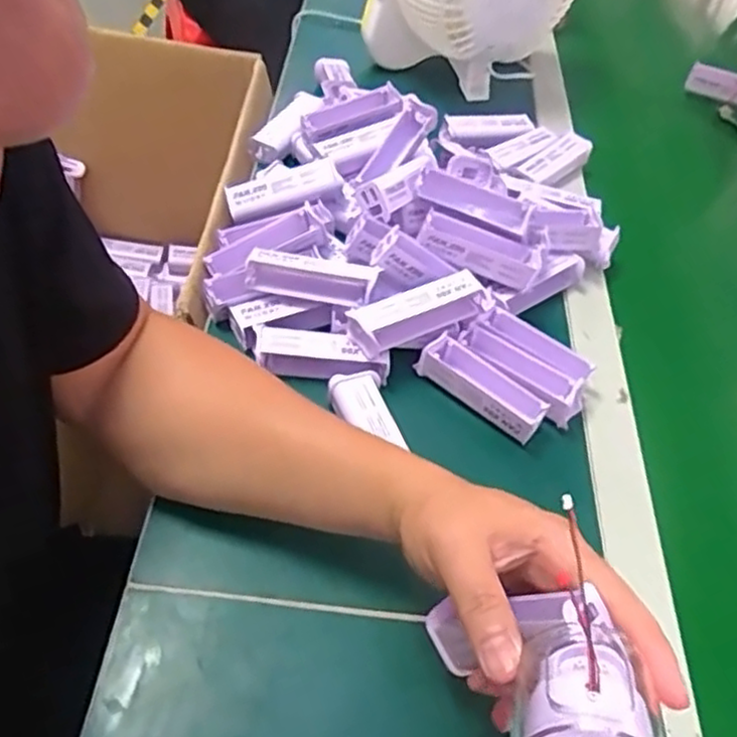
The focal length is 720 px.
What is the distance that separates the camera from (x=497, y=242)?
57.9 cm

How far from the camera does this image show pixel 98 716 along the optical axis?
381 mm

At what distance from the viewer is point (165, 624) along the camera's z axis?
41.8cm

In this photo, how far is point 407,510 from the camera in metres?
0.375

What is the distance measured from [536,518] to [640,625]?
6.9 centimetres

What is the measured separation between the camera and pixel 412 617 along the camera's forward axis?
1.429 feet

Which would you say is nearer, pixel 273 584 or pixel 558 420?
pixel 273 584

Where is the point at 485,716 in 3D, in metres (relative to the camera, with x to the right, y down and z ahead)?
(0.066, 0.194, 0.400)

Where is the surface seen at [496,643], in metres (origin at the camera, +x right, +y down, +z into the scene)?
(0.056, 0.120, 0.312)

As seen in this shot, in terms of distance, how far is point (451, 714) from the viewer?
401 mm

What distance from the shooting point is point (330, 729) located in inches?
15.49

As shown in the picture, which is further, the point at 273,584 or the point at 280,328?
the point at 280,328

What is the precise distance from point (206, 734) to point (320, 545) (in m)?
0.127

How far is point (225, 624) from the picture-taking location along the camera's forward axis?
0.424 meters

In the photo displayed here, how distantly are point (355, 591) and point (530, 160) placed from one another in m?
0.482

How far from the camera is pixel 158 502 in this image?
1.510 feet

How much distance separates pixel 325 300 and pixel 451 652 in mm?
277

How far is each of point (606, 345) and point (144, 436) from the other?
39.0cm

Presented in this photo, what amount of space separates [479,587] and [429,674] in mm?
120

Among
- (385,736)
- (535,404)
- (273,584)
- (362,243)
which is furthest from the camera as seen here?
(362,243)

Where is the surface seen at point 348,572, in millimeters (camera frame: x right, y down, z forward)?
(-12, 129, 453)

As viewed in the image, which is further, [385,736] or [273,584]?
[273,584]

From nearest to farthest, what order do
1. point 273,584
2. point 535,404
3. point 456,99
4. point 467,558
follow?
point 467,558, point 273,584, point 535,404, point 456,99
